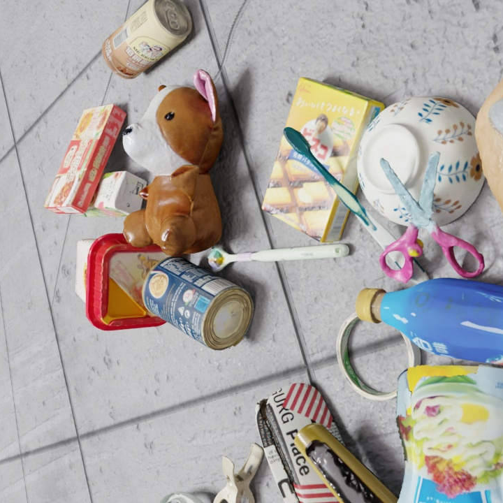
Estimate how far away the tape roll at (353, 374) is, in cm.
59.6
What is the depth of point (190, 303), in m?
0.683
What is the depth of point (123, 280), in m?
0.745
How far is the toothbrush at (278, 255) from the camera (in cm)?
67.6
